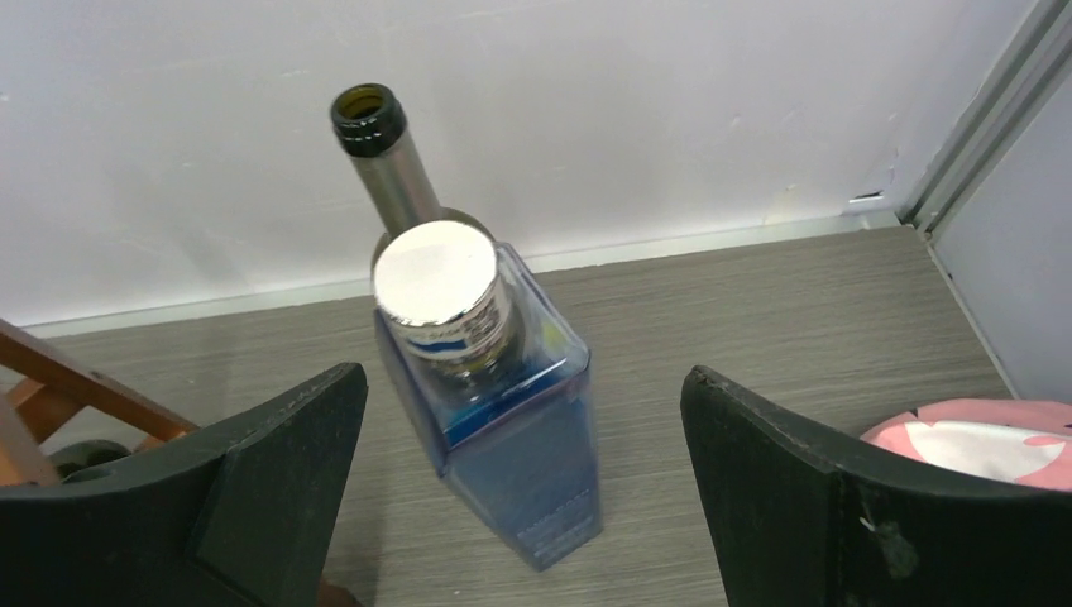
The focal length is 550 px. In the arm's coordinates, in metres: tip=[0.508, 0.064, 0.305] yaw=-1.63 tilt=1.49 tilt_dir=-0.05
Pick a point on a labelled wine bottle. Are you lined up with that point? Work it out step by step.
Labelled wine bottle: pixel (369, 123)
Where the gripper would land if it went straight down: (528, 410)
Offset right in the picture ≈ -0.055 m
Offset up in the picture ≈ 0.107 m
Picture right, in the arm's axes = (cos(yaw), sin(yaw)) = (cos(-1.63), sin(-1.63)) = (-0.059, -0.998)
Picture up, in the arm's axes = (-sin(yaw), cos(yaw)) = (0.998, -0.059)
Move = offset right * picture right + offset up * picture up = -0.055 * (-0.059, -0.998) + 0.107 * (0.998, -0.059) = (0.110, 0.049) m
New position = tip + move = (0.508, 0.064) + (0.110, 0.049) = (0.618, 0.113) m
Length of the move = sqrt(0.110^2 + 0.049^2) = 0.120 m
Lined up (within 0.02 m)? 0.120 >= 0.02, so no
